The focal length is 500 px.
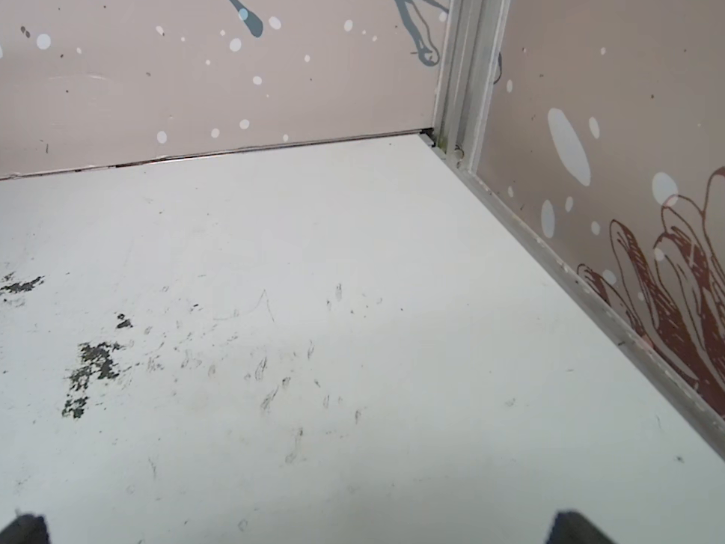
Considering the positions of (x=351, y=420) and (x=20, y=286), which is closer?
(x=351, y=420)

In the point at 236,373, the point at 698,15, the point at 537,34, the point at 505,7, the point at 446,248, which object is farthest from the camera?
the point at 505,7

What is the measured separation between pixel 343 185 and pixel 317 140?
0.116 m

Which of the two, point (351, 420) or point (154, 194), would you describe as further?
point (154, 194)

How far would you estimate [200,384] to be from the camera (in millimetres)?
255

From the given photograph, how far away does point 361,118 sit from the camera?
0.513m

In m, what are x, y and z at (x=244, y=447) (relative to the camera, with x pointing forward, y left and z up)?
(0.231, 0.056, -0.076)

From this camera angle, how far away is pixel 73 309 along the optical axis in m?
0.284

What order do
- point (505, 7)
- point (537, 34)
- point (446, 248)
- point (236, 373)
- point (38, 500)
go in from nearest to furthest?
point (38, 500)
point (236, 373)
point (446, 248)
point (537, 34)
point (505, 7)

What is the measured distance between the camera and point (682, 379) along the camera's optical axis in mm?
350

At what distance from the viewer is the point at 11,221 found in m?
0.341

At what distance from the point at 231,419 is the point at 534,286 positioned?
0.204 metres

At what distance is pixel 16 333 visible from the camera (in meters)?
0.266

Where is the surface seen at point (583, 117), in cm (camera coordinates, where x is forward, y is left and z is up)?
(38.2, -15.5, 10.4)

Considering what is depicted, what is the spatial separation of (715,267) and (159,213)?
0.355m

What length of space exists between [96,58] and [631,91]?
15.95 inches

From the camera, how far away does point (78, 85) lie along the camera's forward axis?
40.6cm

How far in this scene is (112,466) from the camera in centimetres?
21.6

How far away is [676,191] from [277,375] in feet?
0.829

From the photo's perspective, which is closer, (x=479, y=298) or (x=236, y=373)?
(x=236, y=373)

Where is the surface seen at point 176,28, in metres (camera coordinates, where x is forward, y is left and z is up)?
(0.411, 0.162, 0.196)

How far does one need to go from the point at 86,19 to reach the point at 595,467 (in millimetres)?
453

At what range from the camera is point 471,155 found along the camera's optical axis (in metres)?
0.530
